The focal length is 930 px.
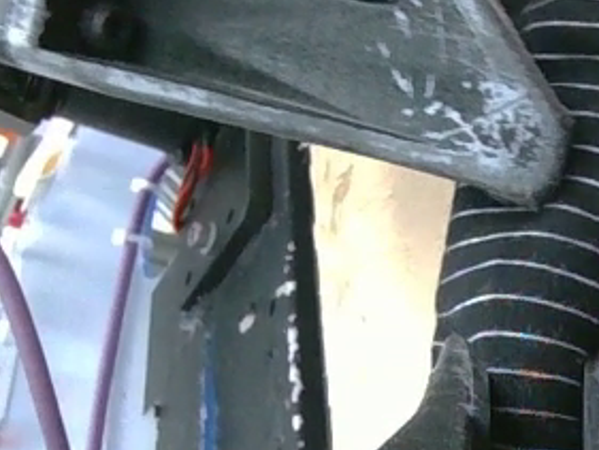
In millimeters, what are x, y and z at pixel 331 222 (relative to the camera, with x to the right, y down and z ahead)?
(11, -1, 310)

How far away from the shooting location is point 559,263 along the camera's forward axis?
12.9 cm

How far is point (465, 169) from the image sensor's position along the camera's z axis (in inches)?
5.12

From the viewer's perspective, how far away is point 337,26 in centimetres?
13.7

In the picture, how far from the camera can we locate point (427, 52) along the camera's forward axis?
0.131m

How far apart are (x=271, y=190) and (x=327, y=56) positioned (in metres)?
0.221

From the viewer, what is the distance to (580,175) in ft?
0.431

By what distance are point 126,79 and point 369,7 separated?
0.038 meters

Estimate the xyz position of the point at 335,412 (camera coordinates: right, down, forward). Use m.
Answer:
(0.011, 0.053, 0.267)

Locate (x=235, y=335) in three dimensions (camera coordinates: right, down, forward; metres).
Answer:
(-0.021, 0.040, 0.351)

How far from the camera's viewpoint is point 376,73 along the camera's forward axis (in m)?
0.135

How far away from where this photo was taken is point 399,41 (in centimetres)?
13.3

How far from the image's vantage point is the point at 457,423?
0.336ft

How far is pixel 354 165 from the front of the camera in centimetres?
30.5
